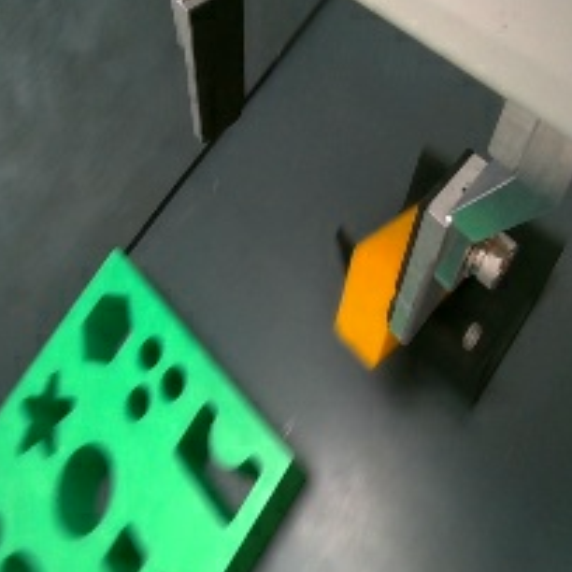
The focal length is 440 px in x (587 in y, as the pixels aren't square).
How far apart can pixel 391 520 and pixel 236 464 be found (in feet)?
0.379

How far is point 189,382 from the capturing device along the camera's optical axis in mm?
340

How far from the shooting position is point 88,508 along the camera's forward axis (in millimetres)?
367

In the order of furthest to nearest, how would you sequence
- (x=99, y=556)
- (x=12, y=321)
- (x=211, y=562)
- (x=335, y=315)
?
1. (x=12, y=321)
2. (x=335, y=315)
3. (x=99, y=556)
4. (x=211, y=562)

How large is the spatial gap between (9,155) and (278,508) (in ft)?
1.159

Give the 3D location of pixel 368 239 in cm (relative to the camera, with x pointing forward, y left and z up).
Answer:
(24.9, -4.7, 1.9)

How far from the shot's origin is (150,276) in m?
0.450

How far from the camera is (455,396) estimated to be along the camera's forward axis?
33.3cm

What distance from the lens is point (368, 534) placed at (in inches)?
12.50

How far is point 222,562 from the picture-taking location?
11.38 inches

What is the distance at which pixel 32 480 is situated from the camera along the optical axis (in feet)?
1.144

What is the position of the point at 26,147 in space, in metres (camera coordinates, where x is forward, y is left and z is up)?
(0.419, 0.253, 0.102)

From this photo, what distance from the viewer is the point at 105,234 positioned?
0.454 m

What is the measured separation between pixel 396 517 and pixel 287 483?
81 mm

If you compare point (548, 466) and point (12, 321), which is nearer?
point (548, 466)

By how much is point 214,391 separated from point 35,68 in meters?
0.298

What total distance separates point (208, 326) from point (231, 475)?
0.107 metres

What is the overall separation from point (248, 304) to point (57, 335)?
0.175m

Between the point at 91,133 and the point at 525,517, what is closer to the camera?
the point at 525,517

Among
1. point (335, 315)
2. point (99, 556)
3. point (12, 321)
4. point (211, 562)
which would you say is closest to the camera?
point (211, 562)

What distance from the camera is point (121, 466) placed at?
0.332 meters

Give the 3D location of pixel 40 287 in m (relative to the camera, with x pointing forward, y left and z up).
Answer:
(0.438, 0.249, -0.001)

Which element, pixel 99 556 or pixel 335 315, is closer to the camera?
pixel 99 556
